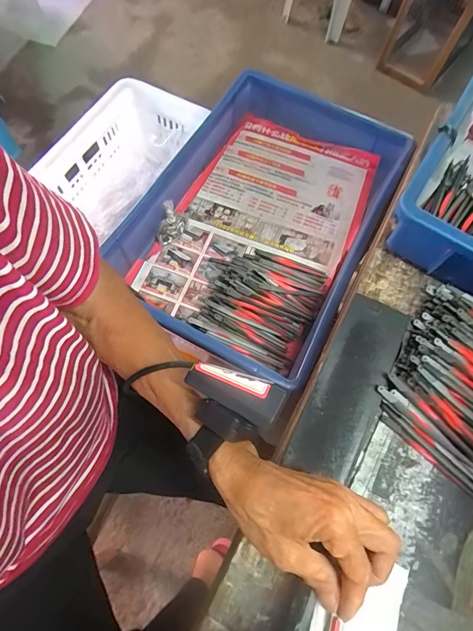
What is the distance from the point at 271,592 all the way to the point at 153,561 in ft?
2.182

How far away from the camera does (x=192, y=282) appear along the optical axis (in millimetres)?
502

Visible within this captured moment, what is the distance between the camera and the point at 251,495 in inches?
9.40

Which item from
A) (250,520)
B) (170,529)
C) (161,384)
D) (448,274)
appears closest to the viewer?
(250,520)

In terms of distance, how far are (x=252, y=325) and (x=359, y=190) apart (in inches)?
12.09

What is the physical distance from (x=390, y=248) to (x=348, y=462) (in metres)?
0.232

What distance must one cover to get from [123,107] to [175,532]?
2.936 ft

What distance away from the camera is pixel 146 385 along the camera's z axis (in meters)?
0.298

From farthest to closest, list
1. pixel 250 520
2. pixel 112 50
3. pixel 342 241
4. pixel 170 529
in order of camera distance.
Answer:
pixel 112 50 > pixel 170 529 > pixel 342 241 > pixel 250 520

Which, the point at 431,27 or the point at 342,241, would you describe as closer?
the point at 342,241

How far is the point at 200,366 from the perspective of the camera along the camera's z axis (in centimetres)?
26.2

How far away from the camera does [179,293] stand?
494mm

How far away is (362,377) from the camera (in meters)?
0.343

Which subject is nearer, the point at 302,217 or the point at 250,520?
the point at 250,520

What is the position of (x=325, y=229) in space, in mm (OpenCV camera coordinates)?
(132, -128, 545)

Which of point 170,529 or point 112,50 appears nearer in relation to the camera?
point 170,529

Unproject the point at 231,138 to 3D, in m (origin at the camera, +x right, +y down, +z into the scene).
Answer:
(-0.008, -0.288, 0.597)

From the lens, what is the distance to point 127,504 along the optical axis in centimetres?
86.1

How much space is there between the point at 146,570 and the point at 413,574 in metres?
0.719

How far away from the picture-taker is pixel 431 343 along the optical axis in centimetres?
34.3

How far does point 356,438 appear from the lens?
0.322 m

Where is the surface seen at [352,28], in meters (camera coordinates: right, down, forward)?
(0.450, -1.116, 1.427)

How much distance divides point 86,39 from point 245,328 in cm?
157.4
